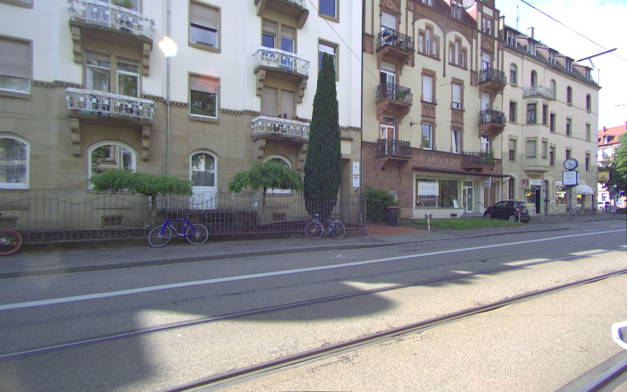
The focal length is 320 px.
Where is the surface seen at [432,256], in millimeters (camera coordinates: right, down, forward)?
(3148, 1502, 8657)

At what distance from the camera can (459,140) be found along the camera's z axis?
26637 mm

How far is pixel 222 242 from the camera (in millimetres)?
9920

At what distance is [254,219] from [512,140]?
2754cm

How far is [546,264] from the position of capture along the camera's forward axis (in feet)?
24.8

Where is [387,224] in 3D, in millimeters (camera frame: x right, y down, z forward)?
(3870, 1337, 17330)

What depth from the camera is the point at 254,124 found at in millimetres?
16804

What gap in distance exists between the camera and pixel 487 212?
2492cm

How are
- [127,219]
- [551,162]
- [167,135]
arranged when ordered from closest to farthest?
[127,219]
[167,135]
[551,162]

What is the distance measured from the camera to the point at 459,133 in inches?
1048

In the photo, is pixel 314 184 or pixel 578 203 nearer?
pixel 314 184

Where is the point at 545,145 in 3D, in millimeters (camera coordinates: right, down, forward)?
(22769, -4996, 31839)

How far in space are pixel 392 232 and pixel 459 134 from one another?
16354 mm

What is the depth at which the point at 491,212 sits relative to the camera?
24.6 metres

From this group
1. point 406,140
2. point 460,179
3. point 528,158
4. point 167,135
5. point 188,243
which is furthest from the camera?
point 528,158

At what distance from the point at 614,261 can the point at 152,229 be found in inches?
533

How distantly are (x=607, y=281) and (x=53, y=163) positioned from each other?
57.7 ft

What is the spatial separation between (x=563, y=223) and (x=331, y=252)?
20763 millimetres

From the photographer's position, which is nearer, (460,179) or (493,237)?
(493,237)

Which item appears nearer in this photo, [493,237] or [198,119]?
[493,237]

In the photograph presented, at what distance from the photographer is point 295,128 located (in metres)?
18.2

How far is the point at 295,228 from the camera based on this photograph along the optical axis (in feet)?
39.4

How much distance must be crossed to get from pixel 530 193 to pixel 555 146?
747cm
